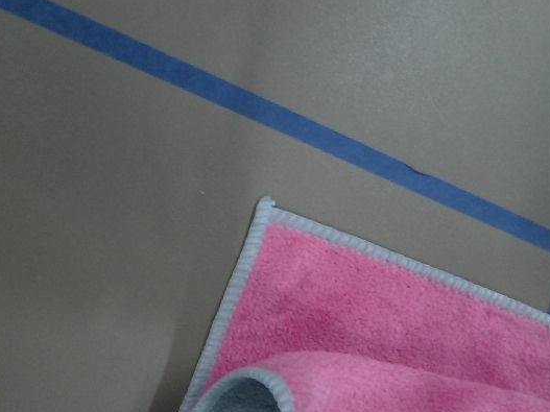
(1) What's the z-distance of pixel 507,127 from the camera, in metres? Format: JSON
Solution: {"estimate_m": 0.233}
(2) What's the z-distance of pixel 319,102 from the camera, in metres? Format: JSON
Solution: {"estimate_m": 0.206}
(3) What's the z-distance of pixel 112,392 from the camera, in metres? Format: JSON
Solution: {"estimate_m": 0.185}
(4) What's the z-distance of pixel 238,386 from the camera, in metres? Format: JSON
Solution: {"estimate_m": 0.184}
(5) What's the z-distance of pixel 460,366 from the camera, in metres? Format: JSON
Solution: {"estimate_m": 0.225}
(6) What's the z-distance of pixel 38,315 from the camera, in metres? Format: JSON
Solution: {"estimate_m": 0.177}
